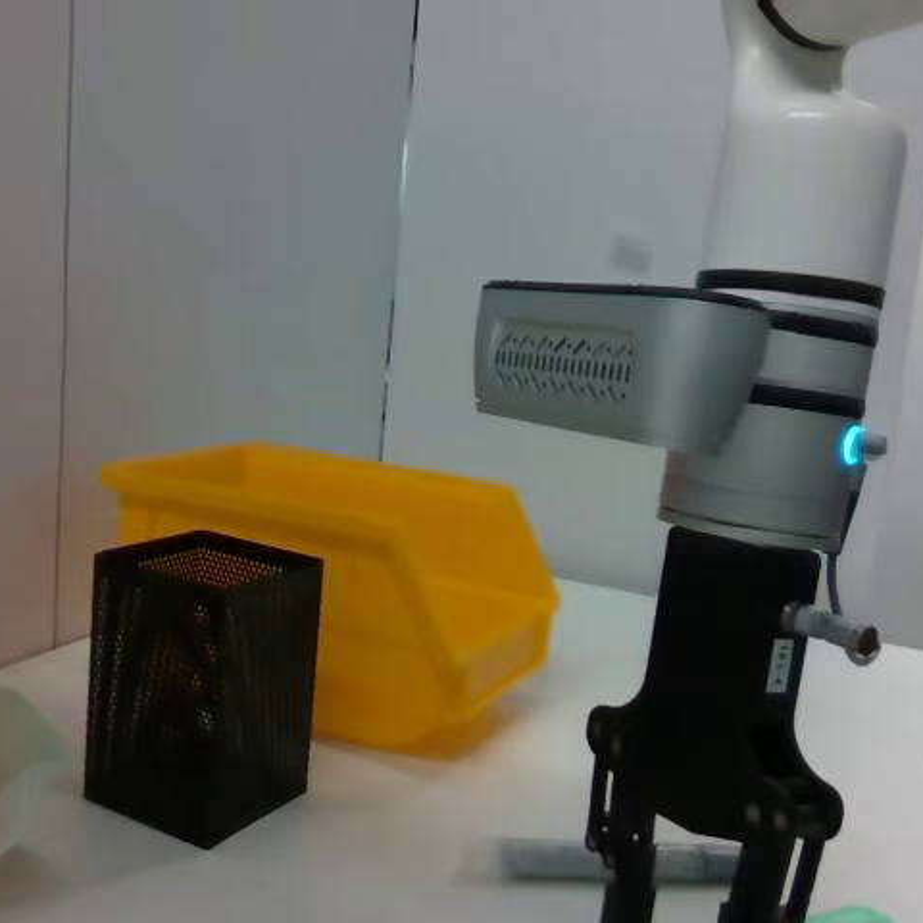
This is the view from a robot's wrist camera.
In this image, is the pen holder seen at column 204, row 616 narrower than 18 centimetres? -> Yep.
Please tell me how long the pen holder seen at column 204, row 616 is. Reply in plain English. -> Approximately 14.0 centimetres.
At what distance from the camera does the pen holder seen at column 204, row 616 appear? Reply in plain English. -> That's 46.2 centimetres.
